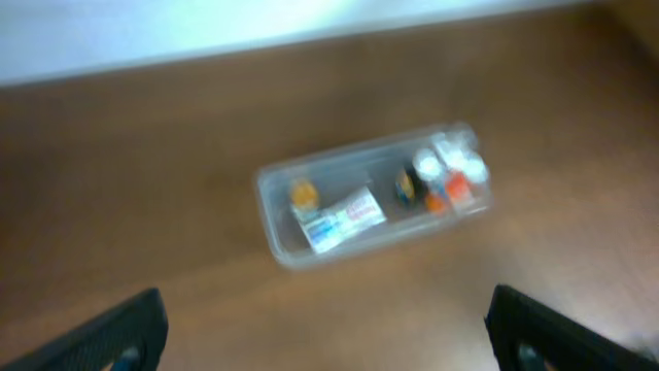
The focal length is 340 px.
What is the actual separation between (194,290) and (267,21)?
0.497 metres

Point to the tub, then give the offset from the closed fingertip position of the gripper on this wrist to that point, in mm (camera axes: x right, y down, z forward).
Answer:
(270, 196), offset (-92, -18, 418)

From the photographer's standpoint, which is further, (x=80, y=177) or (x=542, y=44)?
(x=542, y=44)

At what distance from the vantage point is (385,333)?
0.475m

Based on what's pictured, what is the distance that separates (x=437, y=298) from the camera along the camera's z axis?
0.504m

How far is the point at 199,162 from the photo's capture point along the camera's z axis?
57.1 cm

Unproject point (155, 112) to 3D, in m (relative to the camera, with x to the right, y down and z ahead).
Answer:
(-0.319, -0.134, 0.607)

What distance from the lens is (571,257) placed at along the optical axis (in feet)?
1.822

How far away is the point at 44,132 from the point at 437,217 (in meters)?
0.683

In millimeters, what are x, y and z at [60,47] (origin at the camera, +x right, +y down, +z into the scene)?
(-460, -235, 563)

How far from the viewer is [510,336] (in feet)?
0.278

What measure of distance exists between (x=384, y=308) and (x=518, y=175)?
1.181 ft

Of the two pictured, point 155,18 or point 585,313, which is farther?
point 155,18

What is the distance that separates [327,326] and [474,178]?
0.298 meters

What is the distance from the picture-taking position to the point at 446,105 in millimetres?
683

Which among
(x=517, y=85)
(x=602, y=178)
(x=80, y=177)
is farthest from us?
(x=517, y=85)

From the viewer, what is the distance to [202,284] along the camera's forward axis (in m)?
0.481

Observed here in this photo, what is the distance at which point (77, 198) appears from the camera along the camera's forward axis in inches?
20.50
